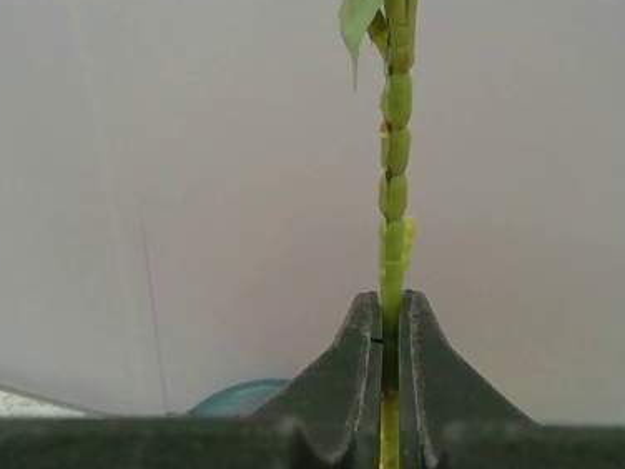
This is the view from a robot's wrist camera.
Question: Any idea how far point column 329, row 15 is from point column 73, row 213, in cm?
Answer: 34.8

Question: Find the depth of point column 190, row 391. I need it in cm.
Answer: 71.1

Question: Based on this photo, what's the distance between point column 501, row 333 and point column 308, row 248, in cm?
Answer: 18.0

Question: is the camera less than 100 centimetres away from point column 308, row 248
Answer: yes

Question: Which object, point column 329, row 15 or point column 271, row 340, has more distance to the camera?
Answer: point column 271, row 340

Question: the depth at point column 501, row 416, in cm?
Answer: 7.8

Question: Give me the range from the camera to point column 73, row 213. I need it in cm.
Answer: 68.4

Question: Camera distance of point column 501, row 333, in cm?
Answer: 52.4

